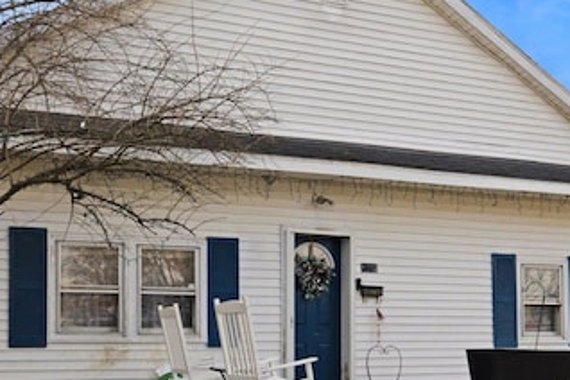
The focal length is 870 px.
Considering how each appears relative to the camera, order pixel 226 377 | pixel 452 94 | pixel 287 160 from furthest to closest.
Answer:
1. pixel 452 94
2. pixel 287 160
3. pixel 226 377

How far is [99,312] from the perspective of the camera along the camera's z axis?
8.74 m

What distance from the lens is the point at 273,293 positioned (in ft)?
31.0

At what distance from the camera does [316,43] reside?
33.1 ft

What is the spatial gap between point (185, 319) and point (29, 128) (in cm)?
278

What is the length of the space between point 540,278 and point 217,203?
4.44 metres

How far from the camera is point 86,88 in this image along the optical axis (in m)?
8.18

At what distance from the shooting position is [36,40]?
682cm

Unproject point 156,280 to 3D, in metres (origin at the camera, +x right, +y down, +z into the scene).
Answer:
(-1.33, 0.94, 8.99)

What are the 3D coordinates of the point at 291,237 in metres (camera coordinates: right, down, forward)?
(0.07, 0.52, 9.54)

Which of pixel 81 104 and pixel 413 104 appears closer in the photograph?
pixel 81 104

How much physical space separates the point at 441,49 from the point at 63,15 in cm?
542

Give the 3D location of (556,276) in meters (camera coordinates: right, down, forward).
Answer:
(3.46, 1.11, 11.03)

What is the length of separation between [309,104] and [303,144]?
65 centimetres

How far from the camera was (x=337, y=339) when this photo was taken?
9887 mm

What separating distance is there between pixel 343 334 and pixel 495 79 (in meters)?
3.84

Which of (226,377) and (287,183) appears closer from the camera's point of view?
(226,377)

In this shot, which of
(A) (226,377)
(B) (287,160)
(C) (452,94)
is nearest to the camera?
(A) (226,377)

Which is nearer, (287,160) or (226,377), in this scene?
(226,377)

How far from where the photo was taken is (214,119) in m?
7.98

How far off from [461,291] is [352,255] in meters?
1.56

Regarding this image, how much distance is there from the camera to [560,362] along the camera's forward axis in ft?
26.4

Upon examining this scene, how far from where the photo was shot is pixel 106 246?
881cm
